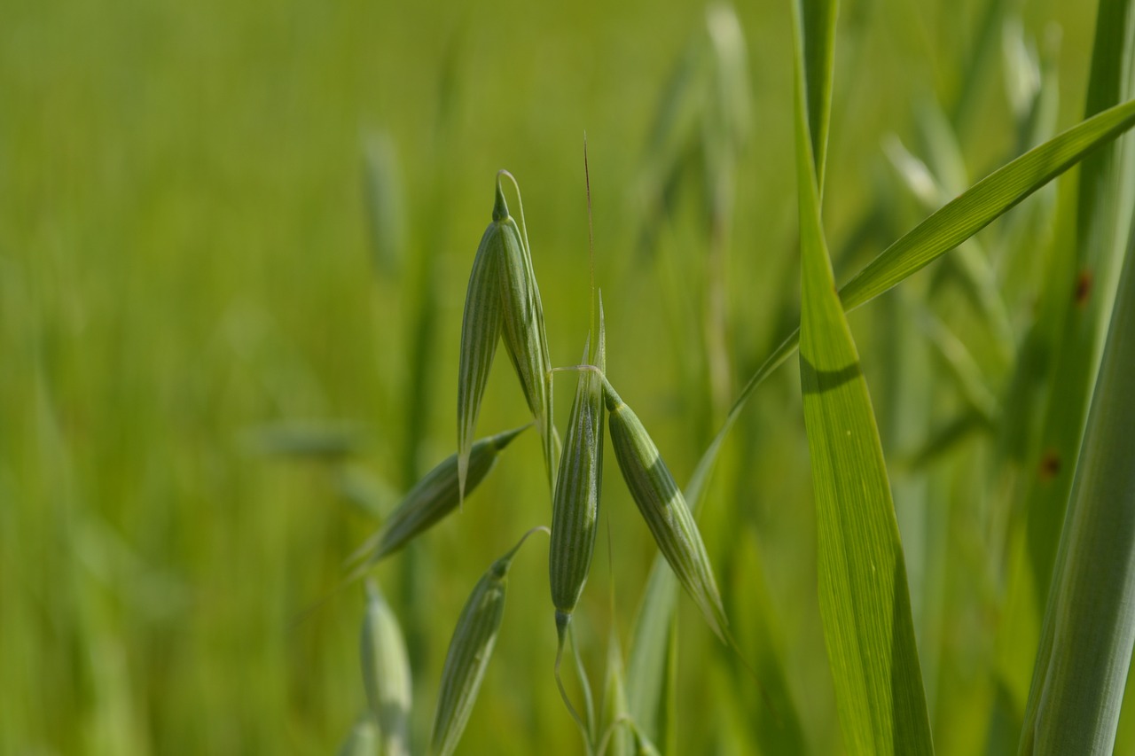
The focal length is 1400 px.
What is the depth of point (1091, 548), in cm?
9.2
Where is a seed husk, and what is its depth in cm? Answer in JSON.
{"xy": [578, 492], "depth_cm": 10.2}
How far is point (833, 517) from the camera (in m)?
0.10
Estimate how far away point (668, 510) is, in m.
0.11
